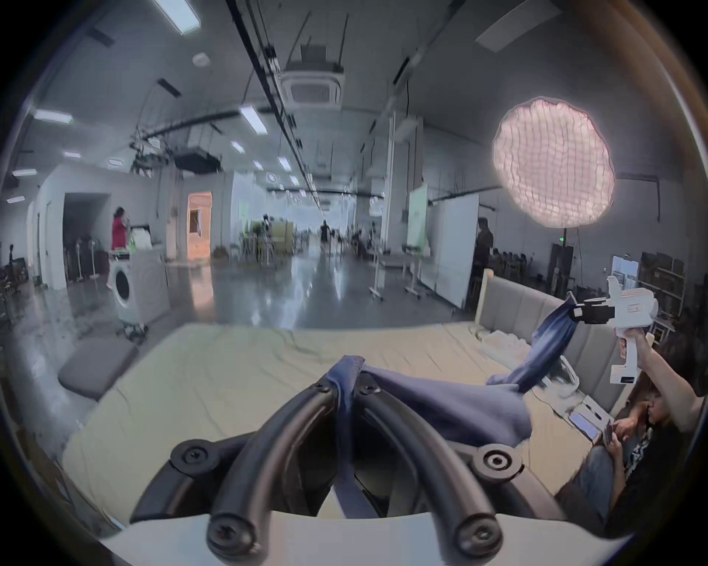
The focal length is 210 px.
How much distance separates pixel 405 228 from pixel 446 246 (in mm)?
2770

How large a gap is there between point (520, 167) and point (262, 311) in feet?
9.906

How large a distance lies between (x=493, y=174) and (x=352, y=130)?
5603mm

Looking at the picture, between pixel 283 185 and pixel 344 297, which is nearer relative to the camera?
pixel 344 297

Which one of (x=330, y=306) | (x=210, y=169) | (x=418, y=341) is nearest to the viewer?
(x=418, y=341)

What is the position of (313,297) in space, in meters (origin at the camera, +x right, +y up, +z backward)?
(-0.652, -0.218, -3.301)

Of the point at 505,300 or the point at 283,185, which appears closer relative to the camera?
the point at 505,300

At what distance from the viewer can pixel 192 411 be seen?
0.457 meters

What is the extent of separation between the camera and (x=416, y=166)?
566.1 centimetres

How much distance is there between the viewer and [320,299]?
10.639 feet

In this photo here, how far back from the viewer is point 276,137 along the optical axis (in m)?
5.393

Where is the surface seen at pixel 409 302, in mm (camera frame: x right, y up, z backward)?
(900, -308, -3347)

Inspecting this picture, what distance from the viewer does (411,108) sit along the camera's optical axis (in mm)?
4700

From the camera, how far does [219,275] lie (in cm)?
410.6

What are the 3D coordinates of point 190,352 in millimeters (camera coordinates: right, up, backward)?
(-768, -320, -754)

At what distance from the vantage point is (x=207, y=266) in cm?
486.0

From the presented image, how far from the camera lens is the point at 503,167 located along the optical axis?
100.2 centimetres

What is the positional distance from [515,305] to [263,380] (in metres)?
1.361

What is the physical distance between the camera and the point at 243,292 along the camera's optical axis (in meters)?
3.284

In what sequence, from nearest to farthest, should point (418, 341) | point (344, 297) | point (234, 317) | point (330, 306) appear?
point (418, 341)
point (234, 317)
point (330, 306)
point (344, 297)

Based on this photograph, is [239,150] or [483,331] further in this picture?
[239,150]

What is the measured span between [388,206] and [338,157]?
2.954 metres

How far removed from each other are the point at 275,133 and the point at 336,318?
6207 mm
